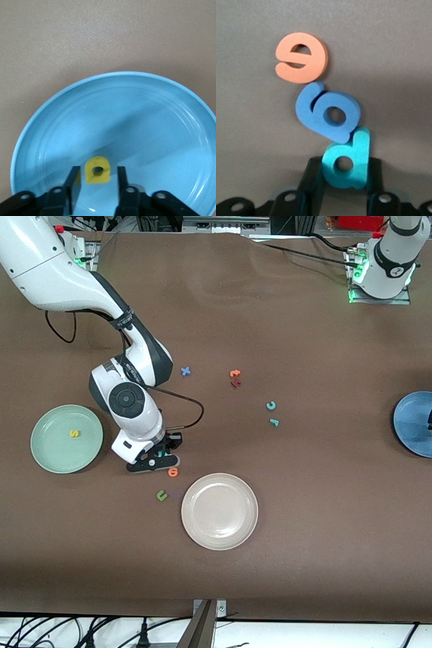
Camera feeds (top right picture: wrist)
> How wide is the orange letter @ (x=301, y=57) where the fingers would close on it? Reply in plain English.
2.6 centimeters or so.
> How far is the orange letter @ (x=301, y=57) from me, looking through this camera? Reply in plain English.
Estimated at 14.3 centimeters.
